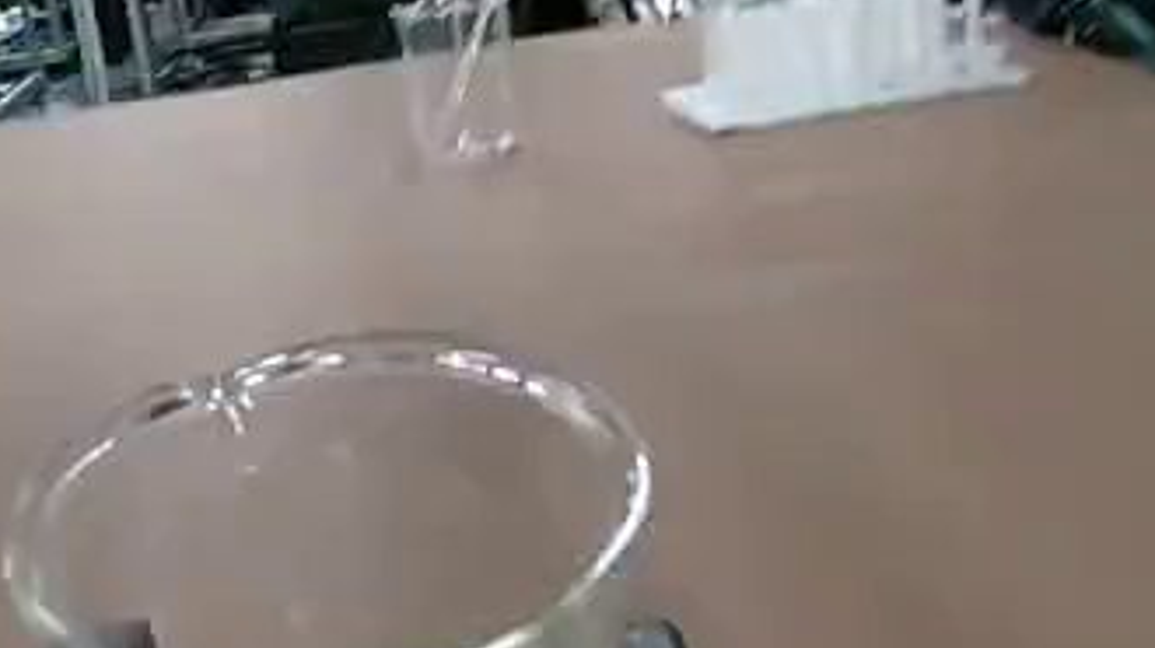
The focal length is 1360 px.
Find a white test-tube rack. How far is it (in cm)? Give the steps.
Position in the image: (834, 26)
Edge pixels: (703, 48), (983, 2)
Apparent span = √((983 - 703)² + (48 - 2)²) = 284 px
True span ≈ 18.2 cm
Depth = focal length · true span / apparent span = 1360 · 18.2 / 284 = 87.2 cm
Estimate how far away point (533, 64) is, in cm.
117.2
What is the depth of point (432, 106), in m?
0.89
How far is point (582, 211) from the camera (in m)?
0.72
